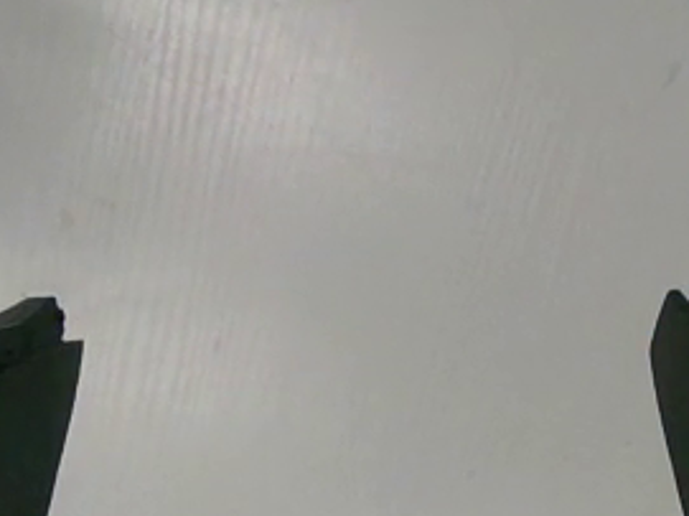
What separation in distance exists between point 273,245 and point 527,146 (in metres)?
0.10

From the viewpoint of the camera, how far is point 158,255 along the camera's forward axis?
291 mm

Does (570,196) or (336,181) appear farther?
(570,196)

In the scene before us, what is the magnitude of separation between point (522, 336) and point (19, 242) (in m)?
0.18

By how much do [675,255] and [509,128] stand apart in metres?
0.10

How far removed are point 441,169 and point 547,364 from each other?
0.10 meters

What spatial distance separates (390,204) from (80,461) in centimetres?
12.2

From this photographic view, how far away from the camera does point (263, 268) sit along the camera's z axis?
308mm

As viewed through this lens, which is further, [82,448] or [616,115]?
[616,115]

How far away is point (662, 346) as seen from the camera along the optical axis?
5.78 inches

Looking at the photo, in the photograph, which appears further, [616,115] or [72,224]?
[616,115]

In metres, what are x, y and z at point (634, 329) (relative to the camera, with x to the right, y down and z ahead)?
(0.114, 0.028, 0.391)

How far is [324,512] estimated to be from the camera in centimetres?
34.9

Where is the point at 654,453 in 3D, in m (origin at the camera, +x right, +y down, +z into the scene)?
(0.130, 0.082, 0.419)

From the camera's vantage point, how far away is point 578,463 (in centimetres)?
40.0

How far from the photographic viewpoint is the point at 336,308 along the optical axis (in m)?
0.33

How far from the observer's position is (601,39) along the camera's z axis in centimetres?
33.9

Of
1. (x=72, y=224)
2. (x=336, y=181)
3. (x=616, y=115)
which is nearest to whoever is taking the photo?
(x=72, y=224)

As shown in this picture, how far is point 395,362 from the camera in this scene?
342mm

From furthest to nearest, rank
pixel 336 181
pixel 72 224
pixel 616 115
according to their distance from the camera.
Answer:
pixel 616 115
pixel 336 181
pixel 72 224

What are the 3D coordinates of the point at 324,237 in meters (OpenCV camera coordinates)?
(-0.006, -0.007, 0.314)

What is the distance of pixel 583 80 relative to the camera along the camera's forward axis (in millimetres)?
341

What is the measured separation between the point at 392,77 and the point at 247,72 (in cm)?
4.8
